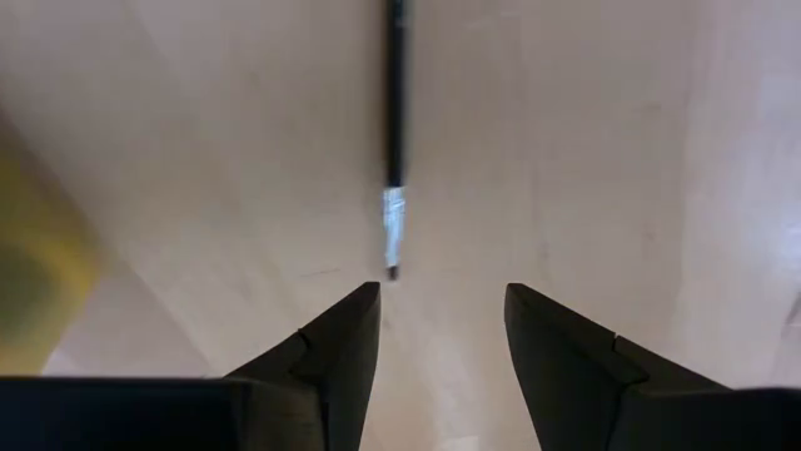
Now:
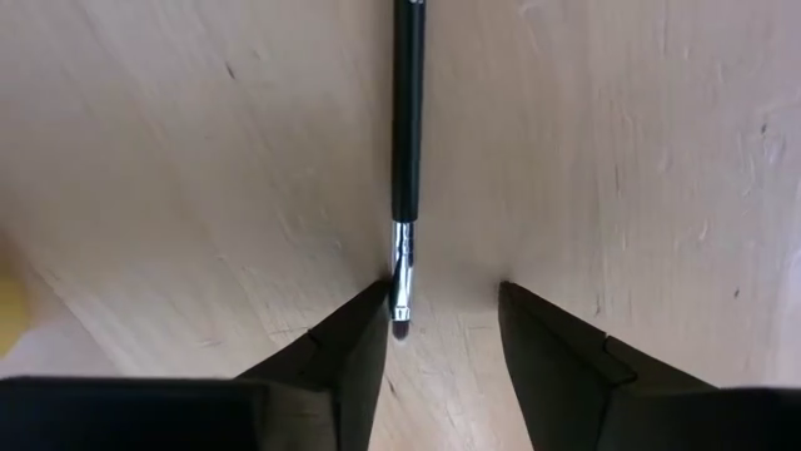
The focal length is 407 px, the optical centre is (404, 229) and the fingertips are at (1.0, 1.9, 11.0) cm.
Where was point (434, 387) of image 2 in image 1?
[422, 321]
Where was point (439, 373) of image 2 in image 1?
[426, 309]
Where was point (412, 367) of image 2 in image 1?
[403, 304]
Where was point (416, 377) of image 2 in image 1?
[406, 313]
